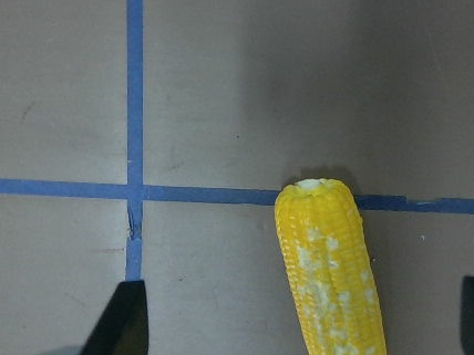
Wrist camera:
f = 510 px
- Is the corn near column 319, row 221 beyond where the jaws end up after a 0.26 m advance along their pointing direction?
- No.
- How far should the hand move laterally to line up with the corn near column 319, row 221? Use a full sentence.
- The sideways correction needed to align the end effector with the corn near column 319, row 221 is 0.020 m right.
